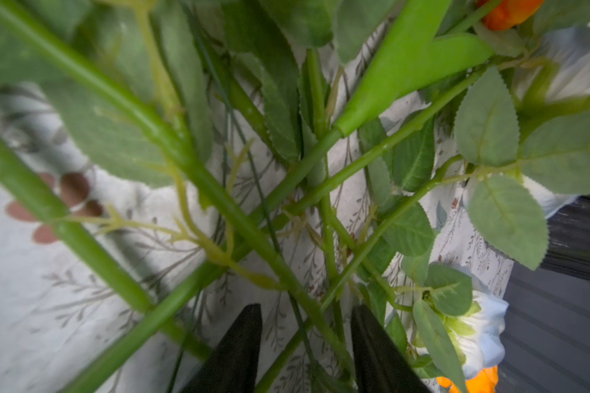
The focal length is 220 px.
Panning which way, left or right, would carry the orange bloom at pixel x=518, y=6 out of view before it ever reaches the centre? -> Left.
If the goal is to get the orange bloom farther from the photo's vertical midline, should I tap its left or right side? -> Left.
